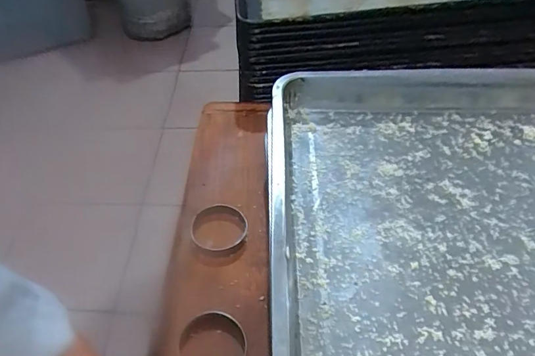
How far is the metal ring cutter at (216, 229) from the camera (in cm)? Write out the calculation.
Edges: (190, 229), (248, 229)
Physical size across the line of sight: about 6.9 cm
Size in pixels = 248 - 190 = 58 px
Focal length: about 410 px
Distance from the camera = focal length * physical size / size in pixels = 410 * 6.9 / 58 = 48.8 cm
